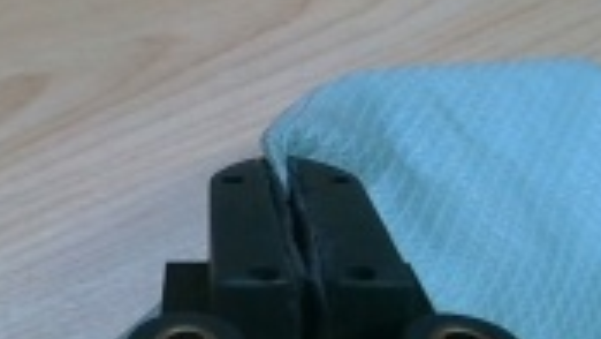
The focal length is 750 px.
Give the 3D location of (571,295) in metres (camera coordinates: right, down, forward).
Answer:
(0.060, 0.028, 0.176)

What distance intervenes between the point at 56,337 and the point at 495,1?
0.170 metres

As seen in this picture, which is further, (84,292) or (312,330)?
(84,292)

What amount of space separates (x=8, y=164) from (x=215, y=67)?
62 millimetres

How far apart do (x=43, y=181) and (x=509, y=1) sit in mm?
157

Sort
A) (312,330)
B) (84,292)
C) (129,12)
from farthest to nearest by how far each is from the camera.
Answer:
(129,12) > (84,292) > (312,330)

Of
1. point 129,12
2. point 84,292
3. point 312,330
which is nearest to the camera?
point 312,330

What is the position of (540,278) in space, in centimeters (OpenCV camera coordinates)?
(5.3, 2.5, 17.6)

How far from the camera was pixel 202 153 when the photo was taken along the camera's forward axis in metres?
0.186

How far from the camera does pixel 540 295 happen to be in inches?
6.86

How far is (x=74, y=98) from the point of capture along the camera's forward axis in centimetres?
18.6

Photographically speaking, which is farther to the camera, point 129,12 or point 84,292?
point 129,12

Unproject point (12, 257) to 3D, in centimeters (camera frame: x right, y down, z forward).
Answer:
(-6.3, 1.9, 15.8)

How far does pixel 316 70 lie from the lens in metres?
0.210

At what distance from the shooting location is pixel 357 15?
227 millimetres

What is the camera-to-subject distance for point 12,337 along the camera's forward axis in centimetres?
14.8

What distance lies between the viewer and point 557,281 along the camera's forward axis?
177 millimetres

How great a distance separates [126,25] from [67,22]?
0.63 inches

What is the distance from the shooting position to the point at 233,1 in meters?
0.219

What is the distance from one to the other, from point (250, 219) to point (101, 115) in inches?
4.06

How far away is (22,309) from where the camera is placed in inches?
5.99

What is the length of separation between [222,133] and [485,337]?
124 mm
